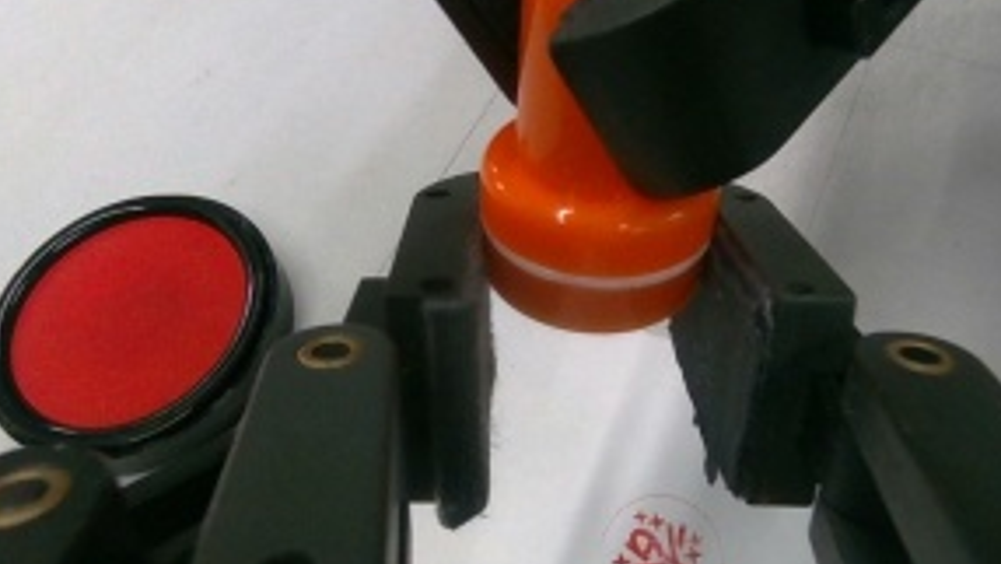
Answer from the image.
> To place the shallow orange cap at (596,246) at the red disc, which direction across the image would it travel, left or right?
left
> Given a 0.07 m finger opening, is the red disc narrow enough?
Yes
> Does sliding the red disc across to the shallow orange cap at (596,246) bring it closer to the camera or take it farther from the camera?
closer
